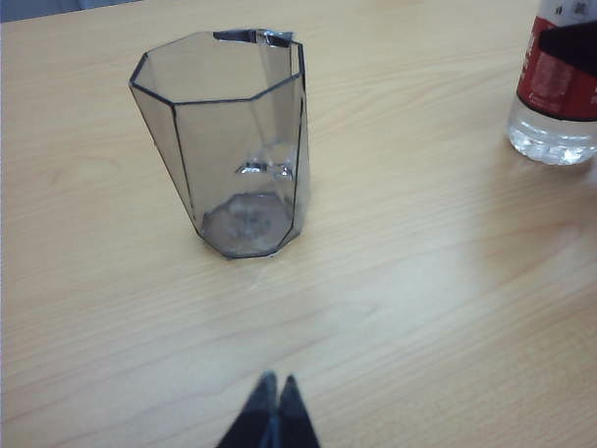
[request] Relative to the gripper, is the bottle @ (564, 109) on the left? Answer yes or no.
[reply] no
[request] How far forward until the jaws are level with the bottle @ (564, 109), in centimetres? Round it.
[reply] It's 21 cm.
